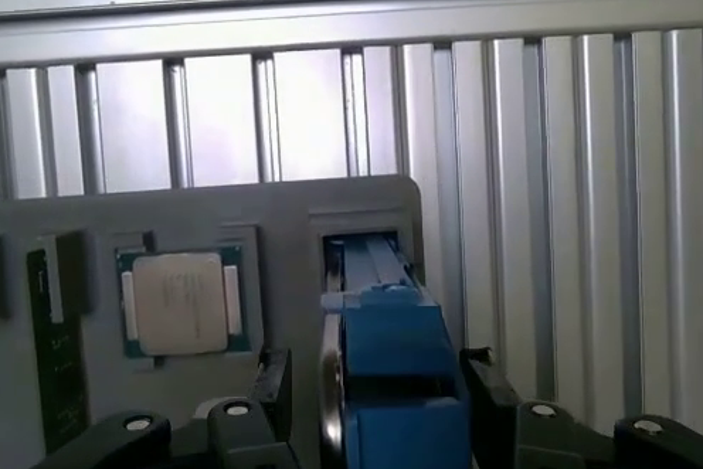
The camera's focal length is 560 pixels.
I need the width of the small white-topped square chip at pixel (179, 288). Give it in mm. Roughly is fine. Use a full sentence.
The true width of the small white-topped square chip at pixel (179, 288) is 37 mm.
